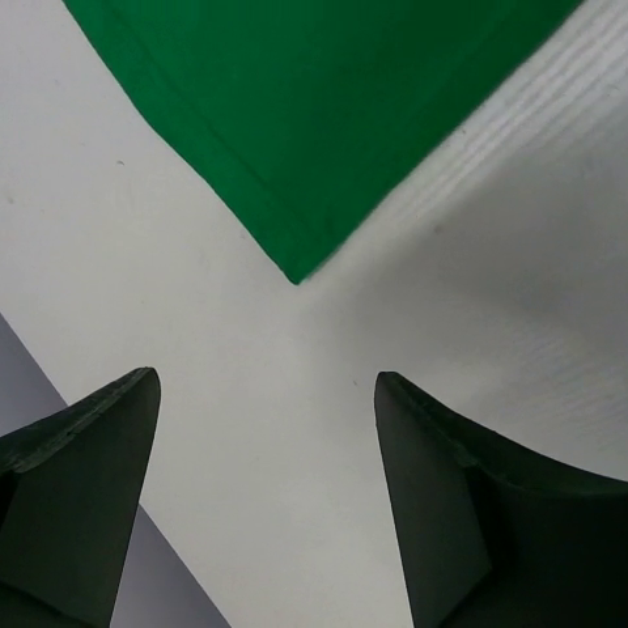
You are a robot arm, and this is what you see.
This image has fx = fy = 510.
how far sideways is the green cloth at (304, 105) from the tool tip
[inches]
0.5 inches right or so.

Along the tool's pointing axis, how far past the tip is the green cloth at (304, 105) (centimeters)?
The green cloth at (304, 105) is 9.2 centimeters ahead.

